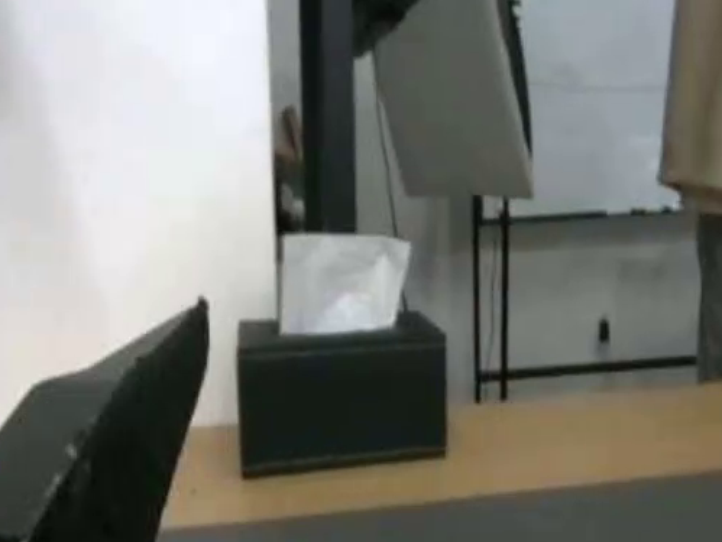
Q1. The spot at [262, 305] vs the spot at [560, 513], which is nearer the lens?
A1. It's the spot at [560, 513].

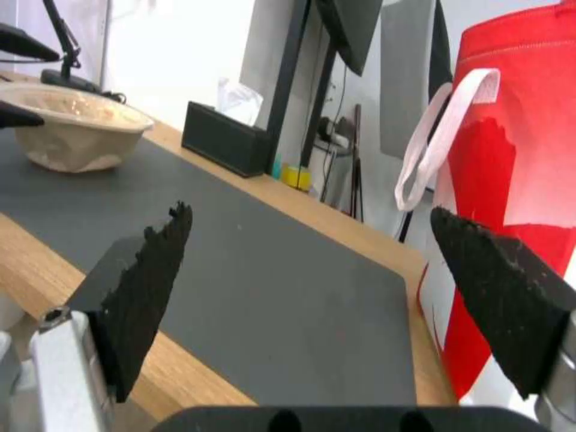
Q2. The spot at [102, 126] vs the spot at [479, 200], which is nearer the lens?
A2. It's the spot at [479, 200].

